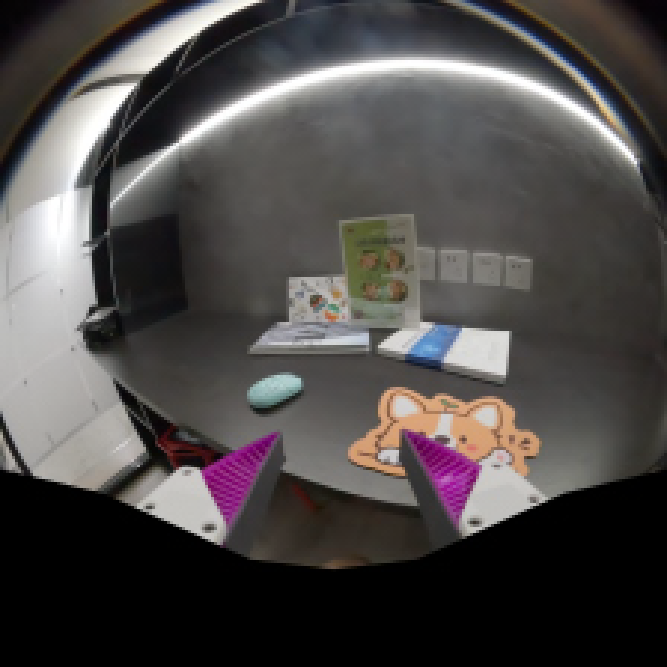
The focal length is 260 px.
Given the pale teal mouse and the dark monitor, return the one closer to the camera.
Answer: The pale teal mouse
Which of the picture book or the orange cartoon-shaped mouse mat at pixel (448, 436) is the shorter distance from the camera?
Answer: The orange cartoon-shaped mouse mat
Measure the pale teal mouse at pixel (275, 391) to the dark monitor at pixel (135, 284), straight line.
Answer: 94.9 cm
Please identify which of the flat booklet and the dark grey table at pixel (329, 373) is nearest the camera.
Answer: The dark grey table
